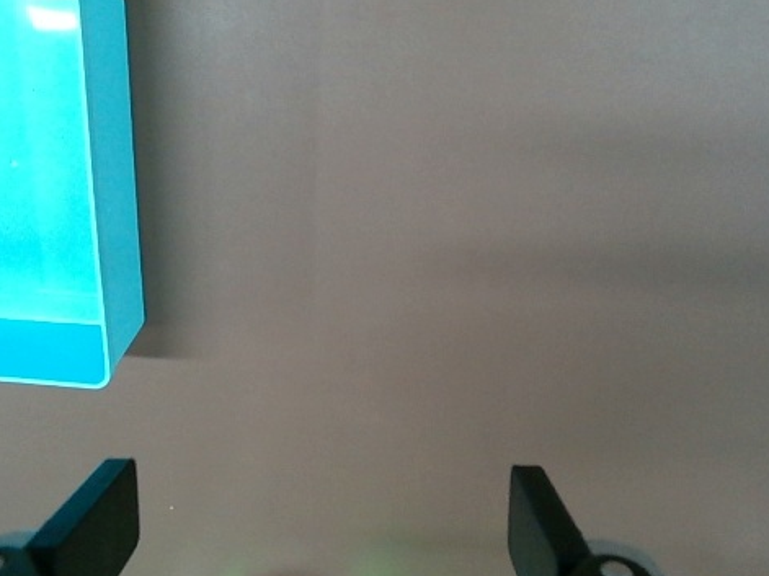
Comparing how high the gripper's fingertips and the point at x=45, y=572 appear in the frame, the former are higher.
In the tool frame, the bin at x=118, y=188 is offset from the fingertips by 19.4 centimetres to the left, 9.1 centimetres up and 36.6 centimetres forward.
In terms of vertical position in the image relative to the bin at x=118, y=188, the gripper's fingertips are further down.
